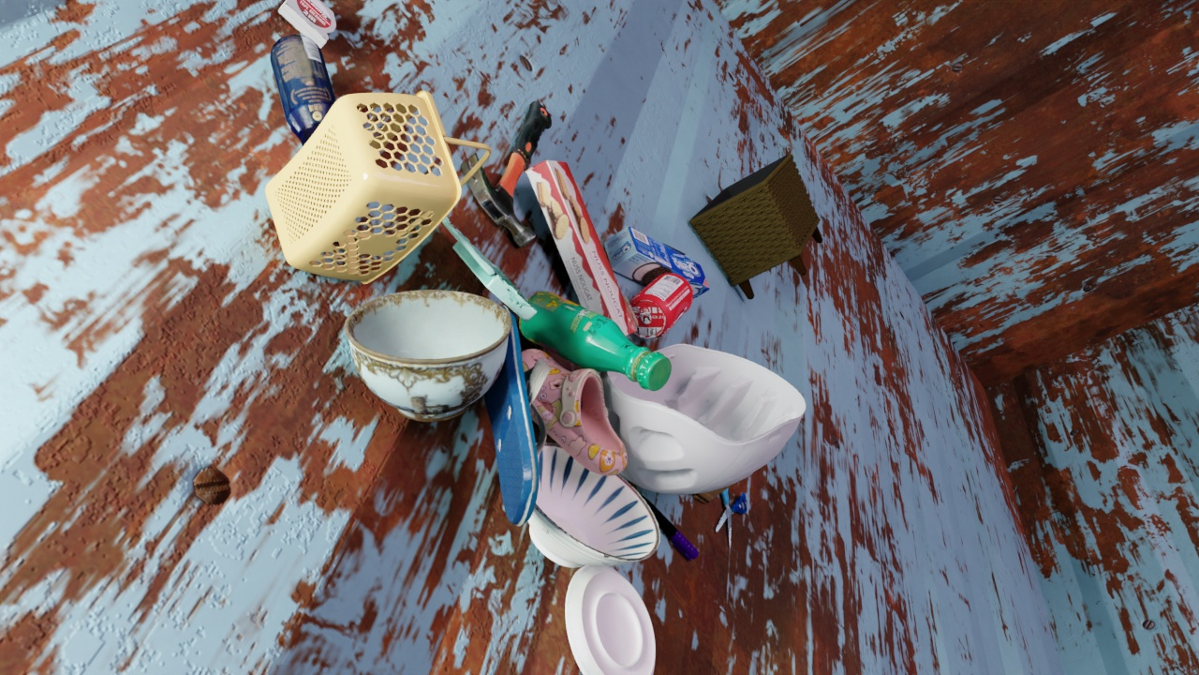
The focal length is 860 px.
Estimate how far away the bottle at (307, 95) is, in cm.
92.2
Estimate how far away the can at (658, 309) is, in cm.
135.9
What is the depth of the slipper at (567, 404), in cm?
99.5
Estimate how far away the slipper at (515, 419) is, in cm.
88.9
